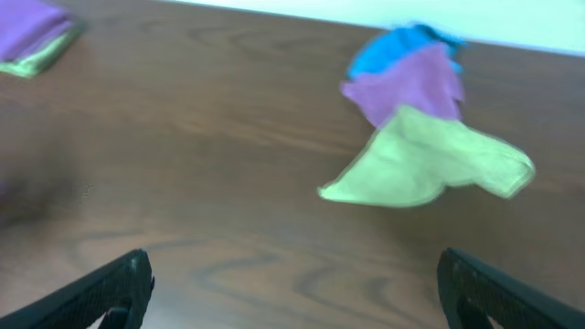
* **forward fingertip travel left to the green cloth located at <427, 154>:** 0.35 metres.
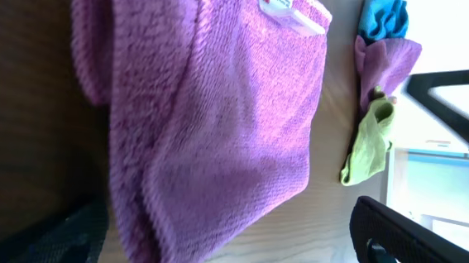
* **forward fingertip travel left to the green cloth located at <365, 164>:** 0.30 metres.
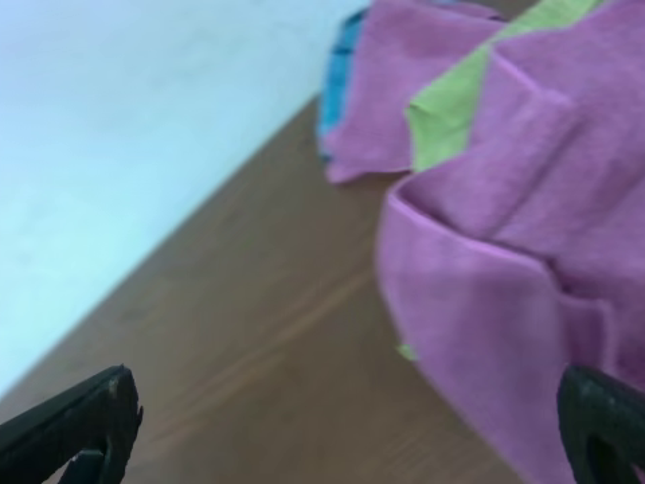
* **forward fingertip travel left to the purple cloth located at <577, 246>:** 0.13 metres.
